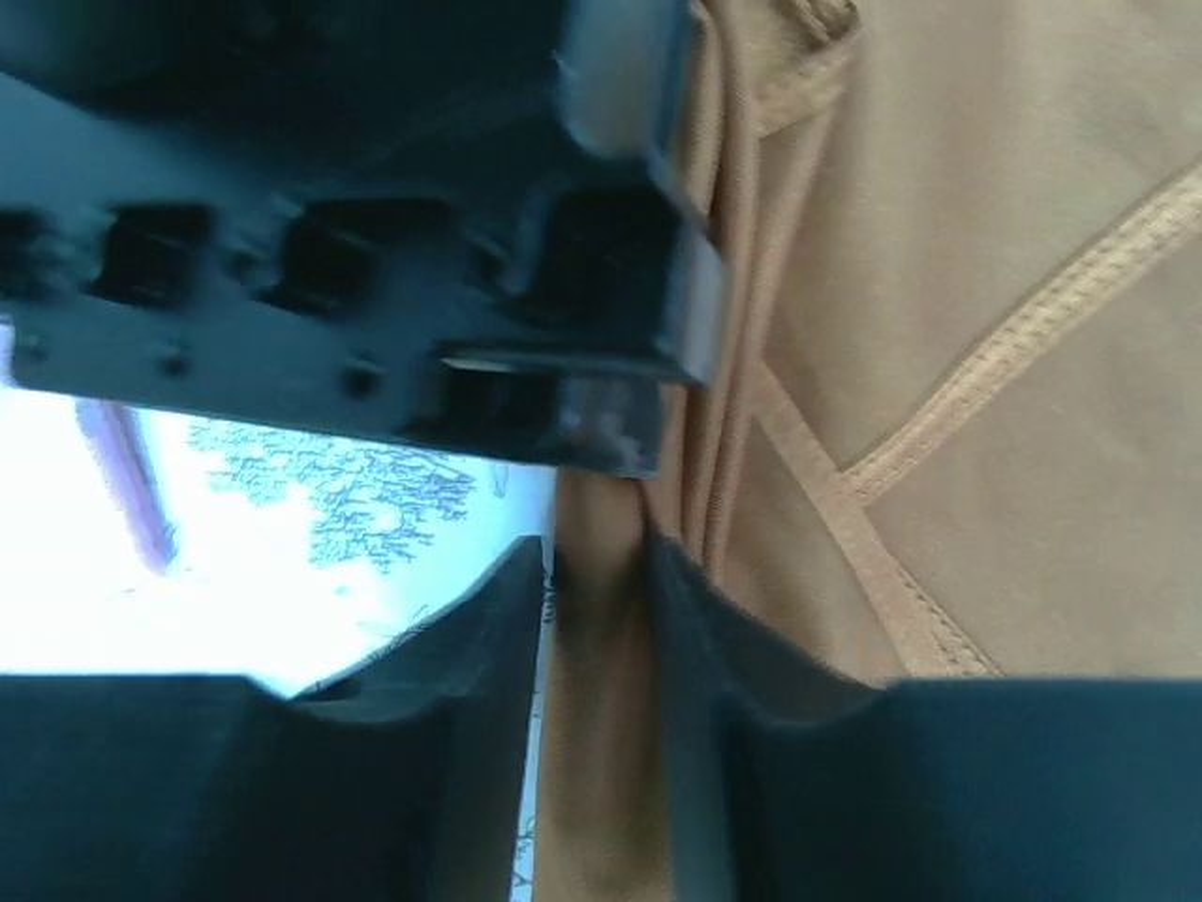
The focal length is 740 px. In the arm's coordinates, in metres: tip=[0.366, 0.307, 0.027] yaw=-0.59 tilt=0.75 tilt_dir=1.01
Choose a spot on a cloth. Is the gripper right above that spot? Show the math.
Cloth: at (932, 470)
Where the gripper would land: (595, 550)
Offset right in the picture ≈ 0.072 m
Offset up in the picture ≈ 0.015 m
Picture right, in the arm's axes = (cos(yaw), sin(yaw)) = (cos(-0.59), sin(-0.59)) = (0.831, -0.556)
Picture up, in the arm's axes = (-sin(yaw), cos(yaw)) = (0.556, 0.831)
Move = offset right × picture right + offset up × picture up = 0.072 × (0.831, -0.556) + 0.015 × (0.556, 0.831) = (0.068, -0.028) m
Target = tip + move = (0.366, 0.307) + (0.068, -0.028) = (0.434, 0.279) m
Distance to move = √(0.068² + (-0.028)²) = 0.074 m
Lined up (within 0.02 m)? 0.074 ≥ 0.02, so no
